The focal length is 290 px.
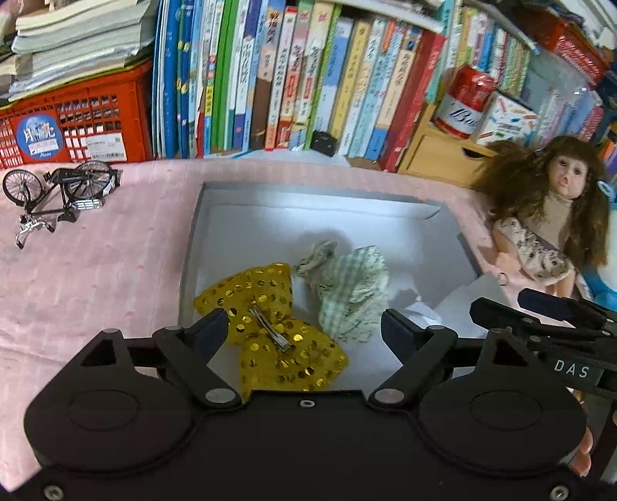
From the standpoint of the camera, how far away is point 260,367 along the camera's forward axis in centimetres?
17.8

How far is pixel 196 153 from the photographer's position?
374 mm

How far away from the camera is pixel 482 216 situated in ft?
1.35

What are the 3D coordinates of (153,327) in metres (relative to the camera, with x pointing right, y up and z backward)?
(-0.129, -0.071, -0.210)

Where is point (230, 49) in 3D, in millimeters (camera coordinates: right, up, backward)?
(-93, 233, -281)

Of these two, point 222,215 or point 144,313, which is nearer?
point 144,313

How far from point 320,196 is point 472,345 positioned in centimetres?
26.0

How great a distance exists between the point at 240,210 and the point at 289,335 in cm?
16.2

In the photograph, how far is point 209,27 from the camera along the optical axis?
0.24 m

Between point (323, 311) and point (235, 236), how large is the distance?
0.422 ft

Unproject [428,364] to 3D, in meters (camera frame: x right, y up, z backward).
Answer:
(0.034, -0.034, -0.071)

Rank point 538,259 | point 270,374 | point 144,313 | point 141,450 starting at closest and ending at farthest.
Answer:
1. point 141,450
2. point 270,374
3. point 144,313
4. point 538,259

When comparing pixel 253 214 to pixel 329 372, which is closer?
pixel 329 372

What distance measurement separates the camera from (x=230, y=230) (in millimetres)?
290

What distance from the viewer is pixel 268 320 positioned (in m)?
0.20

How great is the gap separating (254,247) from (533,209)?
0.40m

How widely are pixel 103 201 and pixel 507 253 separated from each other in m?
0.52

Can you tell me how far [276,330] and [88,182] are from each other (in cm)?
29.2

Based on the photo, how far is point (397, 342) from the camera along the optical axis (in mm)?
119

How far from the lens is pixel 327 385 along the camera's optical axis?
0.18 metres

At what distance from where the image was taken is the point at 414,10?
26.2 cm

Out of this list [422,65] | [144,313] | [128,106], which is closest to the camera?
[144,313]

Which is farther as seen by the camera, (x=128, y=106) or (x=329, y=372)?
(x=128, y=106)
